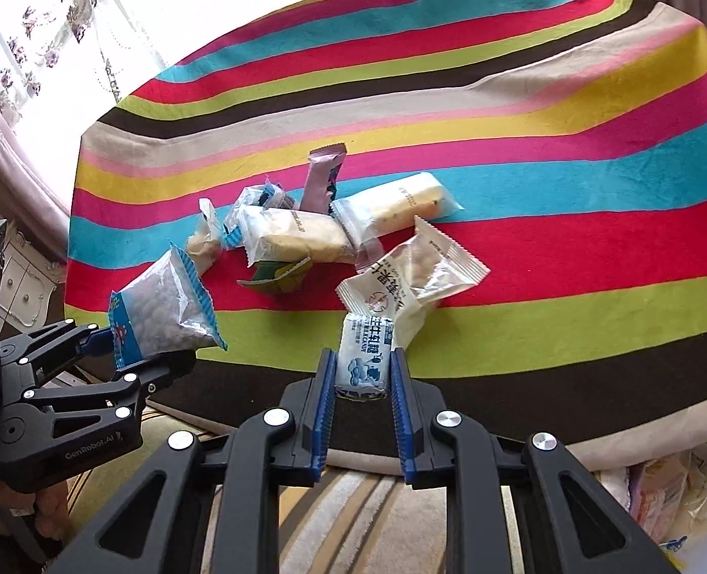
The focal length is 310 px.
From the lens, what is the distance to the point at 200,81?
0.45 m

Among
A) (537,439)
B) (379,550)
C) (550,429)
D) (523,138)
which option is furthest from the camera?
(523,138)

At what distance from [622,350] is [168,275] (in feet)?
0.88

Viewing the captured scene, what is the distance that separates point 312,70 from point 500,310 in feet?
1.46

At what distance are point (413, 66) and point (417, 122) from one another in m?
0.14

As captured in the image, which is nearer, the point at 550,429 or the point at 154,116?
the point at 550,429

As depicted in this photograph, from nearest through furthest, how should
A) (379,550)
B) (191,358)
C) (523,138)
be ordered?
(379,550) → (191,358) → (523,138)

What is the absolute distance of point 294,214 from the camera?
0.21 metres

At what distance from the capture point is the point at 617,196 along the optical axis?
17.7 centimetres

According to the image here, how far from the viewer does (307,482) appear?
0.222ft

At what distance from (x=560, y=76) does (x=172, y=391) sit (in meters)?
0.48

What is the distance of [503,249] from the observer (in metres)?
0.19

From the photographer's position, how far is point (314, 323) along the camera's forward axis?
0.20 m

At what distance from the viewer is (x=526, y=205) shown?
0.662 ft

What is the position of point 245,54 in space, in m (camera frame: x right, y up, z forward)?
(-0.202, 0.422, 0.432)

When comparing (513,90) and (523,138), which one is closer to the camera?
(523,138)

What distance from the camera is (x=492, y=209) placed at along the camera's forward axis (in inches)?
8.24

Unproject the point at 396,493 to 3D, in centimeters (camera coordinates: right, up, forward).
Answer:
(2.0, -10.2, 12.9)

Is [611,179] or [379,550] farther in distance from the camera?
[611,179]

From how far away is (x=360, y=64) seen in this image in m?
0.38

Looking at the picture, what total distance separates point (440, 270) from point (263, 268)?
11.3 cm

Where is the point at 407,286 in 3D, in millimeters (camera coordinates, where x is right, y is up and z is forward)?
(30, 0, 173)

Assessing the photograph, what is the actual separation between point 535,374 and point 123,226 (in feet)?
1.72
